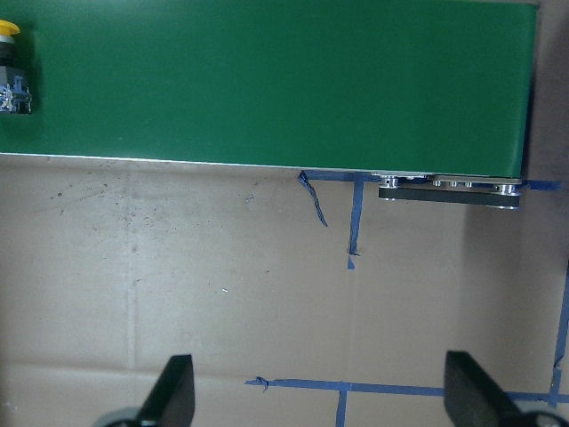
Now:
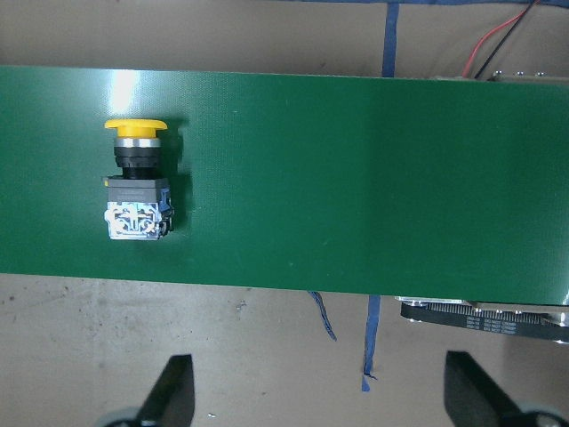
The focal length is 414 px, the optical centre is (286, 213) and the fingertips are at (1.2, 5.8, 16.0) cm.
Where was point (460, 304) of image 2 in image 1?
[423, 180]
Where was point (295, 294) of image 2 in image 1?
[294, 187]
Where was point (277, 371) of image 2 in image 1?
[279, 253]
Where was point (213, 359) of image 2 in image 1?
[227, 243]
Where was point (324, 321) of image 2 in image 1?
[317, 210]
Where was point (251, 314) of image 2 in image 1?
[257, 206]
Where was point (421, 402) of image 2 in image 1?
[396, 277]
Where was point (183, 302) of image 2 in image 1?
[202, 196]
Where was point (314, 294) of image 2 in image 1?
[309, 187]
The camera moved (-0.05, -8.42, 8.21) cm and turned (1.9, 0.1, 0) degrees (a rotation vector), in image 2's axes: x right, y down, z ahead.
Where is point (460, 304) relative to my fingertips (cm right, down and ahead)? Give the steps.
Match in image 1: (423, 180)
Lens distortion: small
With the camera's turn undone = (423, 180) rotated by (-1.9, -0.1, 0) degrees = (422, 194)
Shift in y = 194 - 304 = -110 px
Pixels from centre = 194 - 213 = -19 px
Depth = (focal length * move down - pixels from centre * move ahead) / shift = (414 * (-8.42) - (-19) * 8.21) / (-110) = (-3485.88 - (-155.99)) / (-110) = -3329.89 / (-110) = 30.3 cm
Right of the camera = (x - centre x) * depth / focal length = (460 - 286) * 30.3 / 414 = 12.7 cm
Down from the camera = (y - centre y) * depth / focal length = (304 - 213) * 30.3 / 414 = 6.7 cm
From the fingertips = (right, down, depth) - fingertips = (12.7, 6.7, 30.3) - (1.2, 5.8, 16.0) = (11.5, 0.9, 14.3) cm
If I closed now, would that point be between the fingertips? no
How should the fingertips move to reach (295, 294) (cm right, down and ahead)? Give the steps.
Match in image 1: (294, 187)
Lens distortion: small
With the camera's turn undone = (294, 187) rotated by (-1.9, -0.1, 0) degrees = (293, 201)
Shift in y = 201 - 294 = -93 px
Pixels from centre = 201 - 213 = -12 px
Depth = (focal length * move down - pixels from centre * move ahead) / shift = (414 * (-8.42) - (-12) * 8.21) / (-93) = (-3485.88 - (-98.52)) / (-93) = -3387.36 / (-93) = 36.4 cm
Right of the camera = (x - centre x) * depth / focal length = (295 - 286) * 36.4 / 414 = 0.8 cm
Down from the camera = (y - centre y) * depth / focal length = (294 - 213) * 36.4 / 414 = 7.1 cm
From the fingertips = (right, down, depth) - fingertips = (0.8, 7.1, 36.4) - (1.2, 5.8, 16.0) = (-0.4, 1.3, 20.4) cm
If I closed now, would that point be between the fingertips? no
